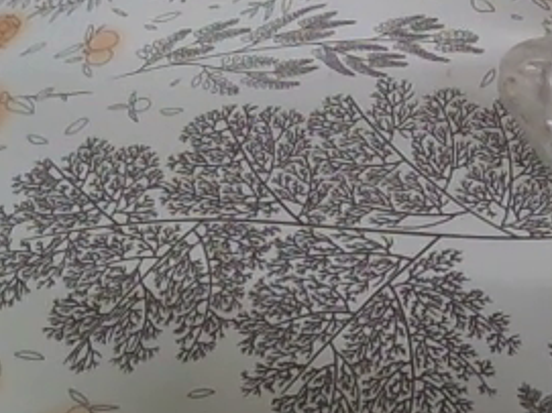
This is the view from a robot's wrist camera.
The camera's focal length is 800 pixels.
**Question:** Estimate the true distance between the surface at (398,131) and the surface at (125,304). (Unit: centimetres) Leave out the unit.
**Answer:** 8.4

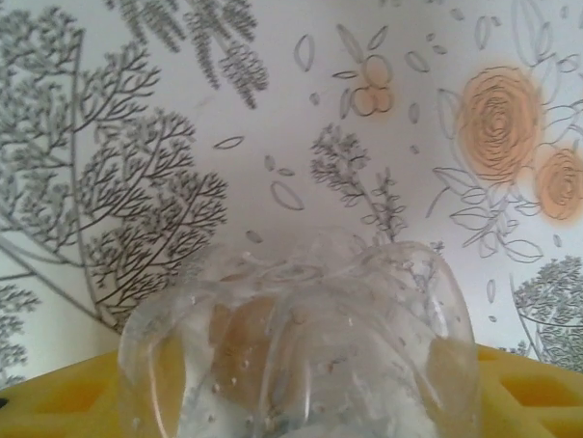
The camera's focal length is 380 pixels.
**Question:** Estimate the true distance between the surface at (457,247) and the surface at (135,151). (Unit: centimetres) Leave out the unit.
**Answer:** 10.5

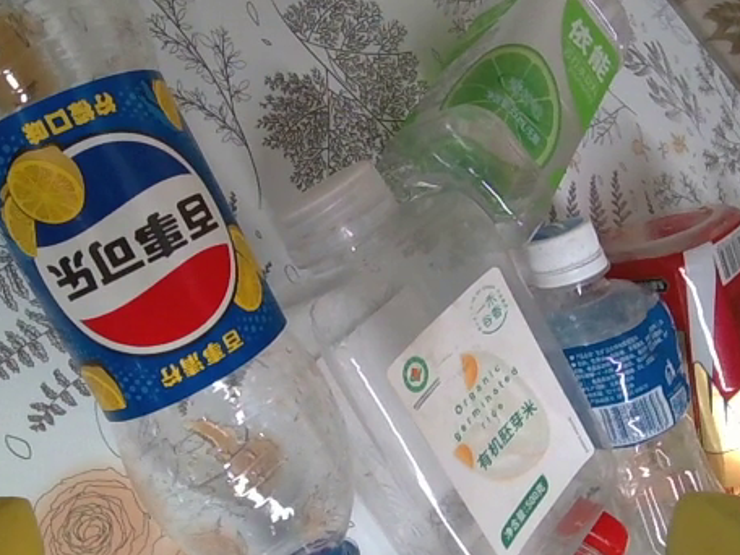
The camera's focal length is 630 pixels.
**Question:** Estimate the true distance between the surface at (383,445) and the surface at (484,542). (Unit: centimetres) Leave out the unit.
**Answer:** 5.0

